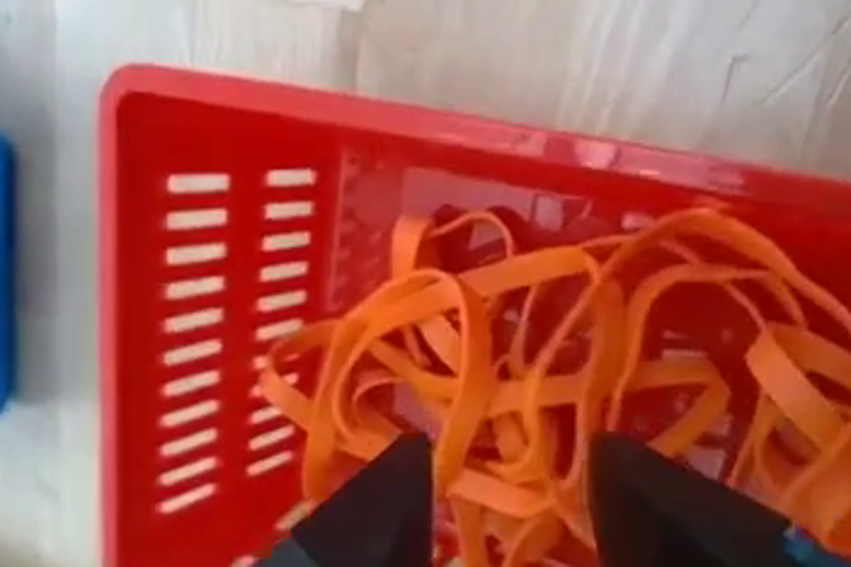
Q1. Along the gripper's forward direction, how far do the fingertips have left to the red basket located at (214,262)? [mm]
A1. 61 mm.

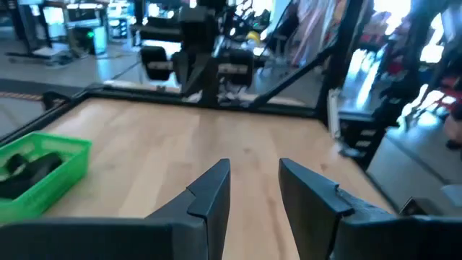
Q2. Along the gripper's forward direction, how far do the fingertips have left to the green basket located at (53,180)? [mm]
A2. 200 mm.

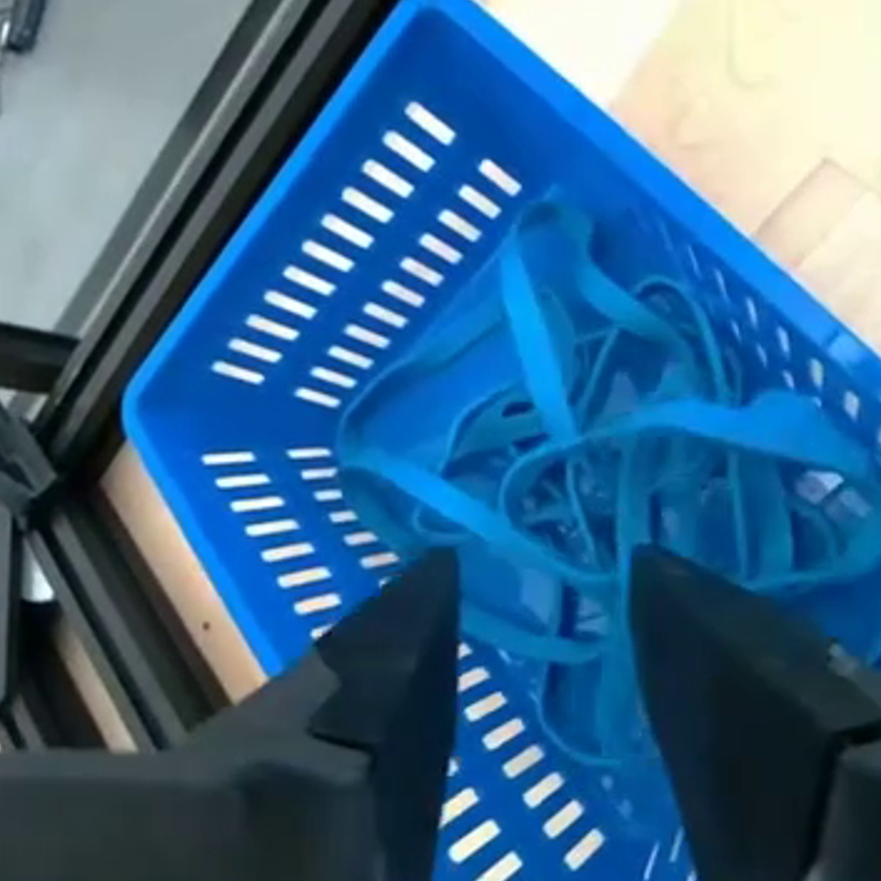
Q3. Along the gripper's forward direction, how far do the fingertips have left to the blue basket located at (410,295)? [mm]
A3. 102 mm.

